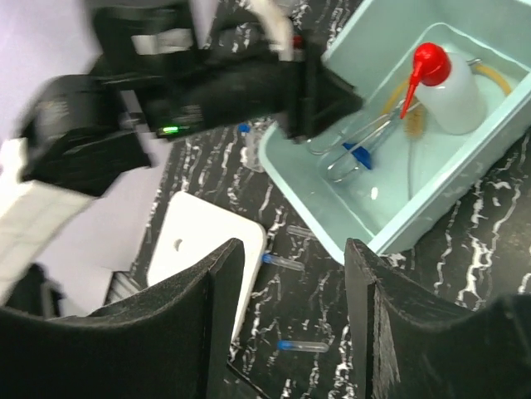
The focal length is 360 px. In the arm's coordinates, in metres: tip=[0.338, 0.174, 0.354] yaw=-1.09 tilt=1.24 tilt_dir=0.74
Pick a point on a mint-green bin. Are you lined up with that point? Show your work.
Mint-green bin: pixel (379, 208)
Spot straight below the gripper: (476, 281)
Offset right in the picture ≈ -0.111 m
Offset up in the picture ≈ 0.104 m
Picture right, in the arm's axes = (cos(yaw), sin(yaw)) = (cos(-1.09), sin(-1.09)) = (0.462, -0.887)
Picture up, in the arm's axes = (-sin(yaw), cos(yaw)) = (0.887, 0.462)
Move = offset right * picture right + offset up * picture up = -0.111 * (0.462, -0.887) + 0.104 * (0.887, 0.462) = (0.041, 0.147) m
Goal = tip + move = (0.338, 0.174) + (0.041, 0.147) = (0.379, 0.321) m
Length of the move = sqrt(0.041^2 + 0.147^2) = 0.153 m
Lined up (within 0.02 m)? 0.153 >= 0.02, so no
